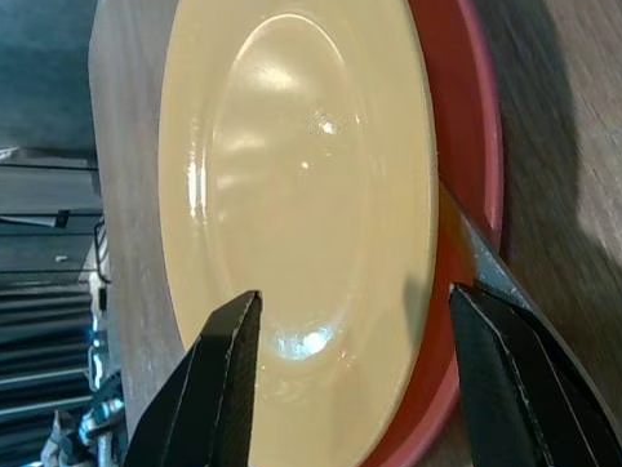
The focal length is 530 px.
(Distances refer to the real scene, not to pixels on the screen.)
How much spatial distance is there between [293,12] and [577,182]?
111 millimetres

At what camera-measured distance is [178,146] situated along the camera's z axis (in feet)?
0.895

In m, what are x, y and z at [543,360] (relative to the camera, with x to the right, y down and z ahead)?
(0.036, 0.020, 0.081)

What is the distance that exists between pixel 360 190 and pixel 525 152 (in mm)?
57

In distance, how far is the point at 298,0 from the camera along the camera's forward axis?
0.168 metres

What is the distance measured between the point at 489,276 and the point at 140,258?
1.294 ft

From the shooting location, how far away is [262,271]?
223 millimetres

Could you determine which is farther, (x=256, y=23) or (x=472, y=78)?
(x=256, y=23)

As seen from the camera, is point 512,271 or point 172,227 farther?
point 172,227

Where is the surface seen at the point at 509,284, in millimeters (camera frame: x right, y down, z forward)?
(41, 11, 108)

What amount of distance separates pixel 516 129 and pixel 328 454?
0.109 meters

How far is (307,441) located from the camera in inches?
6.84

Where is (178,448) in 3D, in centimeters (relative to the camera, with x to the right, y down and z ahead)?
(-1.8, 2.9, 7.0)

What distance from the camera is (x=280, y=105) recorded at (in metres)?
0.200

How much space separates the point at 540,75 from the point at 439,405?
7.8cm

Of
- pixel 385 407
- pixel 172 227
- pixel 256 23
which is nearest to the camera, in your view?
pixel 385 407

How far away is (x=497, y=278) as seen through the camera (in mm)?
110

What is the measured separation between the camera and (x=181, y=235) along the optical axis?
27.9 cm

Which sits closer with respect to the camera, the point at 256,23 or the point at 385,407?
the point at 385,407

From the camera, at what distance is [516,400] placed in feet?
0.244

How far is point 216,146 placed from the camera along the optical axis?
0.837 feet

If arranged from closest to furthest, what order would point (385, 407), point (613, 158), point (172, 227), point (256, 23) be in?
point (613, 158), point (385, 407), point (256, 23), point (172, 227)

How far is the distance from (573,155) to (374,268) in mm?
58
